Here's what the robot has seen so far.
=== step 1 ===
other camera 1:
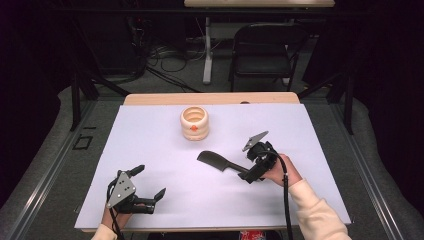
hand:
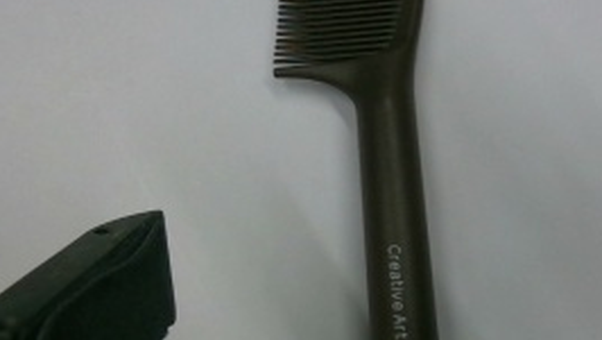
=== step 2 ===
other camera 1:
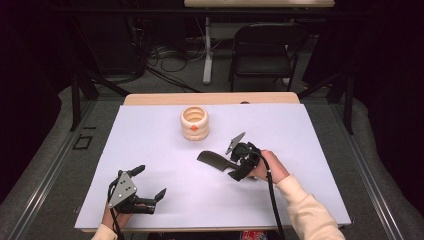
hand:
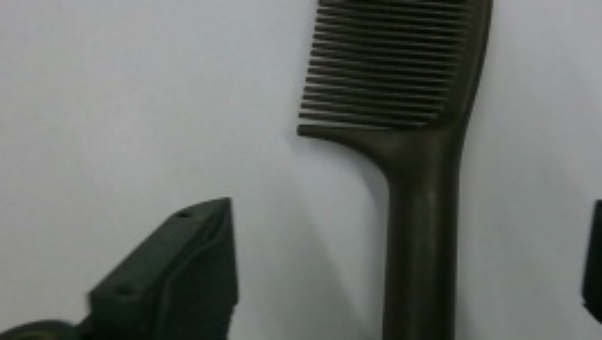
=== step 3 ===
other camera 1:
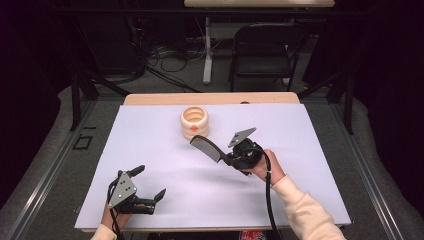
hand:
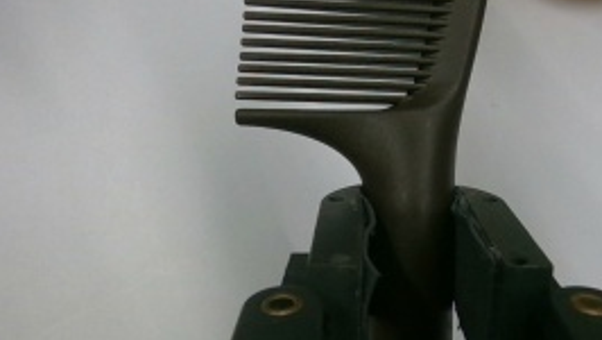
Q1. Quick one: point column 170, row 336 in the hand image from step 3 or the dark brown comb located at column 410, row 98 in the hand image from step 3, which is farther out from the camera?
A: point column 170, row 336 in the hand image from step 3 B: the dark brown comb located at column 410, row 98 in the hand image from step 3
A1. A

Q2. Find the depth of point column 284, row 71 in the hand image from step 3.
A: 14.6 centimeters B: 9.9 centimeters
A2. B

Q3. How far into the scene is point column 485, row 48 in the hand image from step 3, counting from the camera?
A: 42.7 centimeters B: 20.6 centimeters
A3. B

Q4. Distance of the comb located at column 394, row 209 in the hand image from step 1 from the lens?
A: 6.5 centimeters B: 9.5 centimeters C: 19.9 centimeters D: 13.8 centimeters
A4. D

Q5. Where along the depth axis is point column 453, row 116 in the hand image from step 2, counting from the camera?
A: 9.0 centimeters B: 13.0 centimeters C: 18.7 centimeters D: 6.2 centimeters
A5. B

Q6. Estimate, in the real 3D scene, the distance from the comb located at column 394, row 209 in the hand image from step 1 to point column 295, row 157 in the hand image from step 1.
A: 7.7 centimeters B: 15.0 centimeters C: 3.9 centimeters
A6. C

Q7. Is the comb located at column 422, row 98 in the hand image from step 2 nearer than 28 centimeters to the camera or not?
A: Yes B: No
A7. A

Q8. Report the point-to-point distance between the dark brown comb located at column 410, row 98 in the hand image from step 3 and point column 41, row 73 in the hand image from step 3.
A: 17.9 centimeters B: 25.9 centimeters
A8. A

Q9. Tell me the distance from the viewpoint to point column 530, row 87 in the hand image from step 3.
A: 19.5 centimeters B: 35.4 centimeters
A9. A

